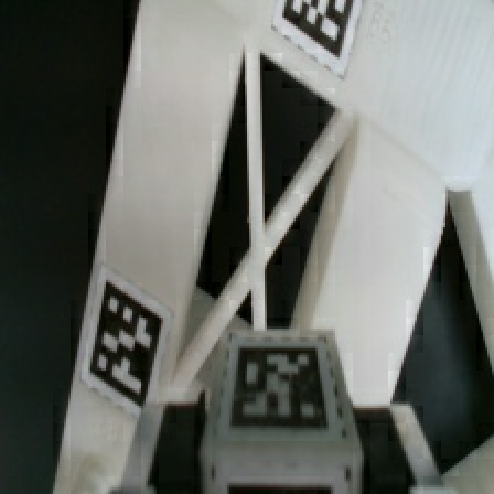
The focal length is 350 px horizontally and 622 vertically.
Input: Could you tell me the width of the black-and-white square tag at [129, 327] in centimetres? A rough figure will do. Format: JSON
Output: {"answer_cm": 3}
